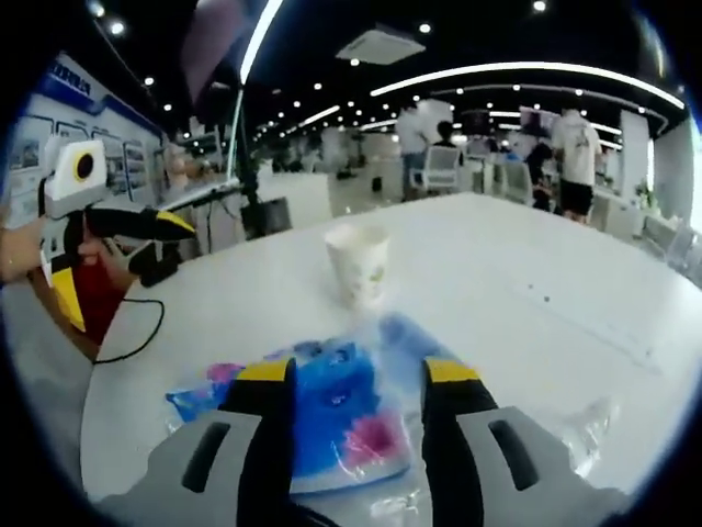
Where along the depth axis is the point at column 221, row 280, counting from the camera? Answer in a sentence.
From the look of it, the point at column 221, row 280 is 343 mm from the camera.
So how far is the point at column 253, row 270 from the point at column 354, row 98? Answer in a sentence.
The distance from the point at column 253, row 270 to the point at column 354, row 98 is 5378 mm.
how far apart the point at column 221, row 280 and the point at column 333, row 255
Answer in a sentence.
The point at column 221, row 280 and the point at column 333, row 255 sit about 232 mm from each other.
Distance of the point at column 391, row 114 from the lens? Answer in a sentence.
The distance from the camera to the point at column 391, row 114 is 4561 mm.
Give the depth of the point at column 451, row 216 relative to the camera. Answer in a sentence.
The depth of the point at column 451, row 216 is 562 mm.
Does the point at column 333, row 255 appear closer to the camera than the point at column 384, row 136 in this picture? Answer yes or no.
Yes
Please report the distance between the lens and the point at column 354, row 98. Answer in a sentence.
From the viewpoint of this photo, the point at column 354, row 98 is 4334 mm away.
